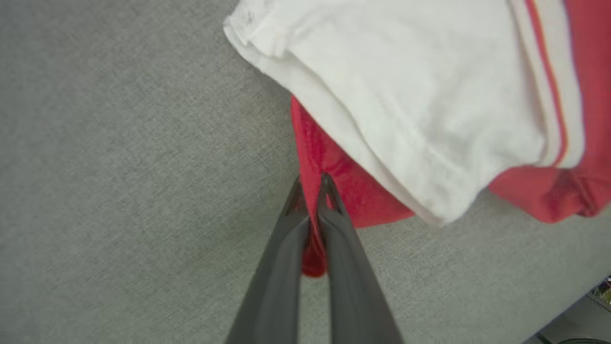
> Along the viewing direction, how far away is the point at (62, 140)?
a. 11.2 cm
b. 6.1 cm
a
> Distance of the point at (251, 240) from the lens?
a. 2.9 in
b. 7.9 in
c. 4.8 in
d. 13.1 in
c
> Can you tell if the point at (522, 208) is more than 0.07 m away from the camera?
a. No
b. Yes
b
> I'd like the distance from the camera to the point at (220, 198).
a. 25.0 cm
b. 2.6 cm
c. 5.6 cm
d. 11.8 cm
d
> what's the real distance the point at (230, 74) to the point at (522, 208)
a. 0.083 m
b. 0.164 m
b
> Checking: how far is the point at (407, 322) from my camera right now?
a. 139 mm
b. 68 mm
a
